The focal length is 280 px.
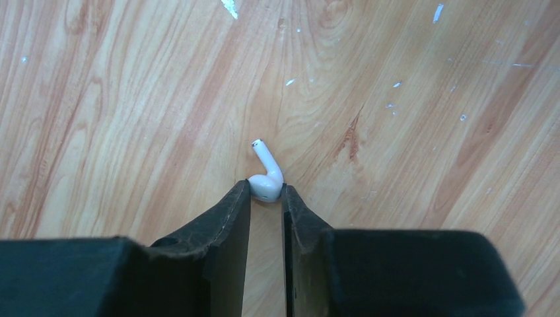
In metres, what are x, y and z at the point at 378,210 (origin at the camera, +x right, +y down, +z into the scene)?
(0.056, 0.030, 0.157)

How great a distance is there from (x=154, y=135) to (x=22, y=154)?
7.0 cm

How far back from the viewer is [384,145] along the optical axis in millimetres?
149

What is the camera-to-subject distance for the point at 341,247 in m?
0.035

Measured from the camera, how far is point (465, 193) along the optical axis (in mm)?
156

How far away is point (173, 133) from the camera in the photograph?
0.145m

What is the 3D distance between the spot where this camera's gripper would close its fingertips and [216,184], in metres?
0.026

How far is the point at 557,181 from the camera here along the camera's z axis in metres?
0.156

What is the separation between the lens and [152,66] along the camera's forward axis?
13.8cm

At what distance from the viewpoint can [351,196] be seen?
0.507 feet

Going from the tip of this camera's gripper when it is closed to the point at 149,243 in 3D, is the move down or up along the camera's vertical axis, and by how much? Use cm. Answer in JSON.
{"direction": "down", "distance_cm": 3.0}

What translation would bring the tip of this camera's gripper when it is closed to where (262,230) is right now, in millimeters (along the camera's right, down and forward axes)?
(-2, 23, 8)

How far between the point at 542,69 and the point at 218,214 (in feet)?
0.572

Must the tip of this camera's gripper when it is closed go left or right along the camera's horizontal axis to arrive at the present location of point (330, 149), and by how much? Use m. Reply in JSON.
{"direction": "right", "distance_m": 0.034}

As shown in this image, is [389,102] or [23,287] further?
[389,102]

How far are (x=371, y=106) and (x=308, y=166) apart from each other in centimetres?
4.5

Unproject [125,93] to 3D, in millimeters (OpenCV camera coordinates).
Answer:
(-76, -32, 141)

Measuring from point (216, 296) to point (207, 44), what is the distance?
11.2 centimetres

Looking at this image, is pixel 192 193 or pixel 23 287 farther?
pixel 192 193

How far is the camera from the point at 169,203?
15.3 centimetres

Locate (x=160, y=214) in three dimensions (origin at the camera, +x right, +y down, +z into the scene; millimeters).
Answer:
(-63, 31, 154)

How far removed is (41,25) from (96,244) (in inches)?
6.03

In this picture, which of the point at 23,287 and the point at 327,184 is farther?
the point at 327,184

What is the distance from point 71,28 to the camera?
0.134 meters

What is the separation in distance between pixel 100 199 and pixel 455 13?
0.673 ft
